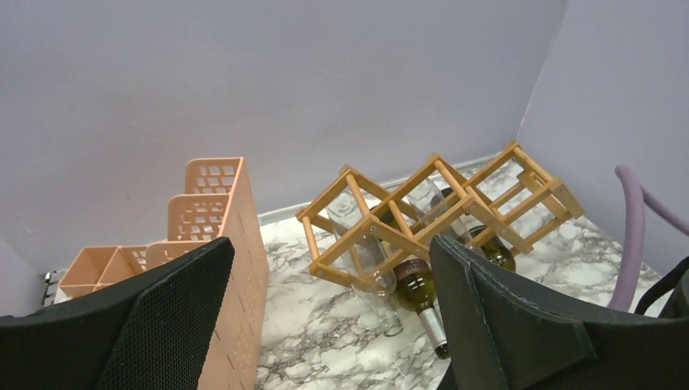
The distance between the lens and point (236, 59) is 23.1 in.
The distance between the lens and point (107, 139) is 23.2 in.
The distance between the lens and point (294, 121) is 27.6 in.
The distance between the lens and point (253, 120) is 26.3 in.
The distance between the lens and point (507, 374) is 3.2 in.
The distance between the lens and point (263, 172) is 29.5 in.
